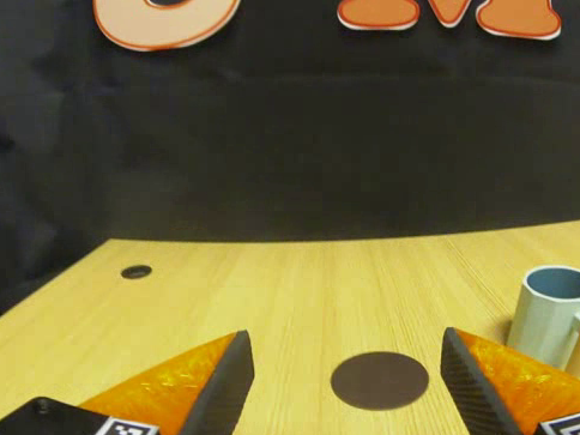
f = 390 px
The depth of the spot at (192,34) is 538 millimeters.
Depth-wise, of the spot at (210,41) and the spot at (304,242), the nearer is the spot at (210,41).
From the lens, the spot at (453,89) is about 555 millimeters away.
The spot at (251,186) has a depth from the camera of 650 millimeters.
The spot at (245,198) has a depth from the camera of 659 millimeters.
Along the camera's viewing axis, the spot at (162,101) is 600 millimeters out.
